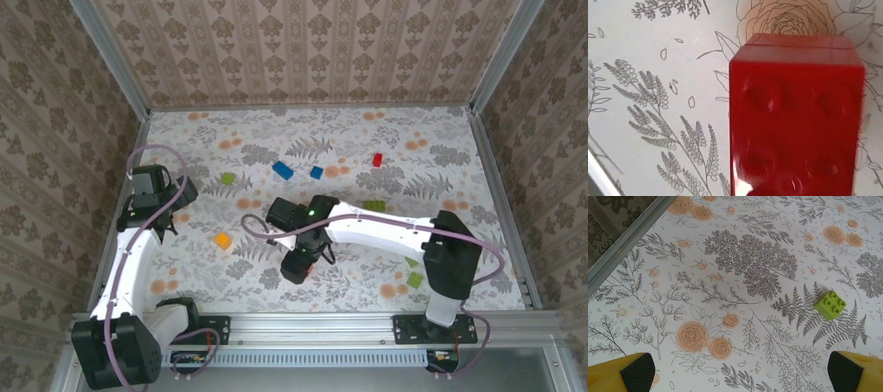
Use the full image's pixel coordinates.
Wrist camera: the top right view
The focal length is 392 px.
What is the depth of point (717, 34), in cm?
16.8
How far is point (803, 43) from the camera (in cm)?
12.6
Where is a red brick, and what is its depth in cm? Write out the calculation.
Position in the image: (795, 158)
Endpoints: (730, 156), (855, 164)
Apparent span = √((855 − 730)² + (164 − 156)²) = 125 px
Real span ≈ 3.0 cm
Distance = focal length × real span ÷ apparent span = 392 × 3.0 ÷ 125 = 9.4 cm
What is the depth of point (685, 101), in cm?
17.9
